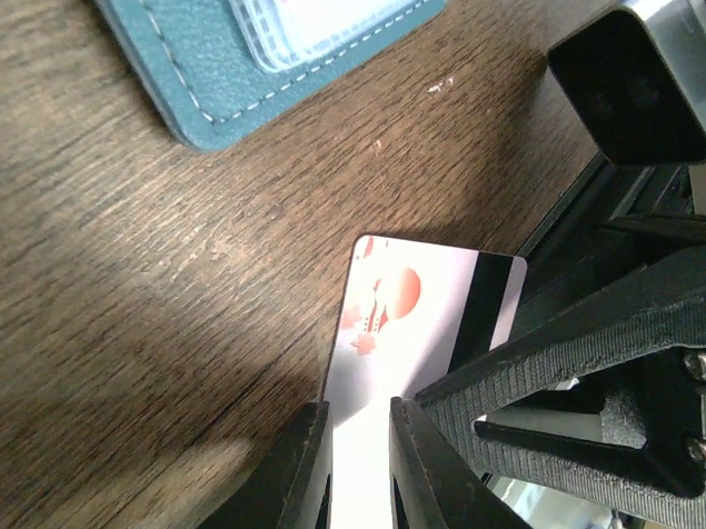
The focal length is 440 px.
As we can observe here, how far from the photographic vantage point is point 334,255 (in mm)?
87

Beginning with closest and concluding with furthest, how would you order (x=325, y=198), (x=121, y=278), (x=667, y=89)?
(x=121, y=278)
(x=325, y=198)
(x=667, y=89)

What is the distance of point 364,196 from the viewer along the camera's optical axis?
0.089 m

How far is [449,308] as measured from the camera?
0.369 feet

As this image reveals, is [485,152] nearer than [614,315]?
No

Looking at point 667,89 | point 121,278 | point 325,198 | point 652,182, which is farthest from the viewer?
point 652,182

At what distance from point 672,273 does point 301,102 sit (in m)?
0.084

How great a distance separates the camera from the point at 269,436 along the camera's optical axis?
88 mm

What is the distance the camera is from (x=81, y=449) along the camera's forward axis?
2.45 inches

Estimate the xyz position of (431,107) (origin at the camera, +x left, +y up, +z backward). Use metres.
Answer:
(-0.017, 0.035, -0.096)

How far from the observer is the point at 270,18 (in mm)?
53

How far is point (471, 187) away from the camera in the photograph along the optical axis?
4.58 inches

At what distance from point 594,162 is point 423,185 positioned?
118mm

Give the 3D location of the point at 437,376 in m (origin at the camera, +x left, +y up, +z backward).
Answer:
(-0.023, -0.030, -0.116)

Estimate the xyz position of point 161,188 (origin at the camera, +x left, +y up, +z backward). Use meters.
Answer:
(0.027, 0.011, -0.061)

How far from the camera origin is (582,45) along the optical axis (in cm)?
11.4

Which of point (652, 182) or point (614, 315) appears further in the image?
point (652, 182)

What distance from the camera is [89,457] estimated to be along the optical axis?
0.063 metres

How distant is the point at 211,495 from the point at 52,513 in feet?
0.087

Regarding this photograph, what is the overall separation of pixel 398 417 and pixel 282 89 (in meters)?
0.061

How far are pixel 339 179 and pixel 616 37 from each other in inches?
3.12

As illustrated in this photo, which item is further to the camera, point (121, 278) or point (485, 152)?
point (485, 152)
